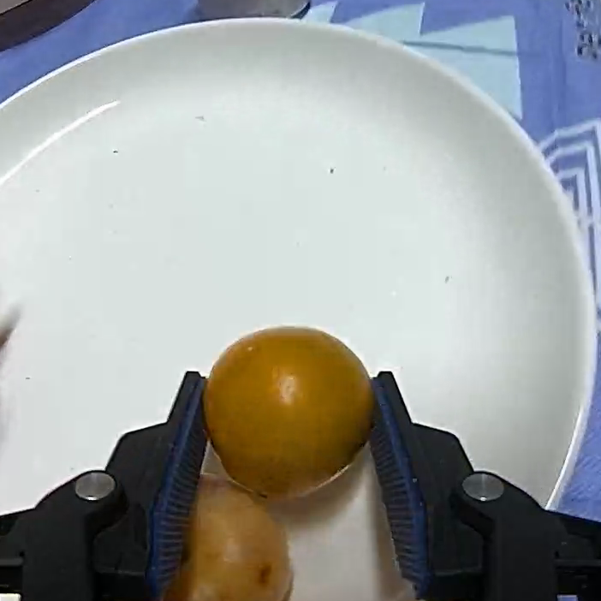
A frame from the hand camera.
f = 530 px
### Determine whether the smooth yellow-orange fruit at (287, 395) is wider than 2.1 inches. Return a boolean.
false

